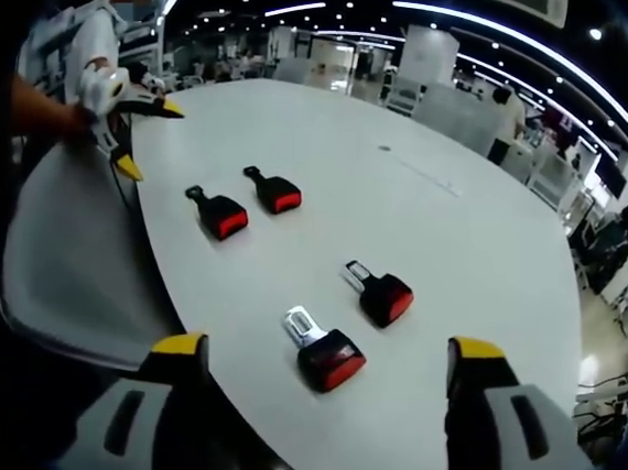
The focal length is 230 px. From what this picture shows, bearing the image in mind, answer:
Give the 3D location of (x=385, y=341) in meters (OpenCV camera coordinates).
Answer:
(0.075, 0.114, 0.222)

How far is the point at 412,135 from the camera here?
780 millimetres

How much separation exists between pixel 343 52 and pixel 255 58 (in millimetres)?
2269

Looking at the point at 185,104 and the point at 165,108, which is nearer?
the point at 165,108

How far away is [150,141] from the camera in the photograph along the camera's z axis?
54.8 centimetres

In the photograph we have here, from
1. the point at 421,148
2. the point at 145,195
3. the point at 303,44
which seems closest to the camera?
the point at 145,195

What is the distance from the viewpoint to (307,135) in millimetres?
608

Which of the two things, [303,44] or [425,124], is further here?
[303,44]

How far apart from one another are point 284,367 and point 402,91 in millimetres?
3583

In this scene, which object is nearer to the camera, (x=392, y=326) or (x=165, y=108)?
(x=392, y=326)

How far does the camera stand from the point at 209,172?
1.391ft

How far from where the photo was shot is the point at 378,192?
431mm

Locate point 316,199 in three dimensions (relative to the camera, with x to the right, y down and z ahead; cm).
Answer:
(0.5, -5.9, 38.8)

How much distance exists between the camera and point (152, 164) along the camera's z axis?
17.33 inches

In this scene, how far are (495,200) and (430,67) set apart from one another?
483.9cm

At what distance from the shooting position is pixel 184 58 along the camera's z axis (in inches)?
140.71

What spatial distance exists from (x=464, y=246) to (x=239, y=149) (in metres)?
0.522

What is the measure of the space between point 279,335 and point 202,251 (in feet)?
0.494

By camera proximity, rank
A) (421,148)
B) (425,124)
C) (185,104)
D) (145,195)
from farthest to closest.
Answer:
1. (425,124)
2. (185,104)
3. (421,148)
4. (145,195)

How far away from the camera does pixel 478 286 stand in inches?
11.30

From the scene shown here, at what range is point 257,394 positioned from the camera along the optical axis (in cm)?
17.0

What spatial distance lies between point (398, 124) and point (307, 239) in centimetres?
81.8

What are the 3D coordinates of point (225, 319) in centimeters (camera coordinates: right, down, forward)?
(-9.3, 8.9, 22.1)
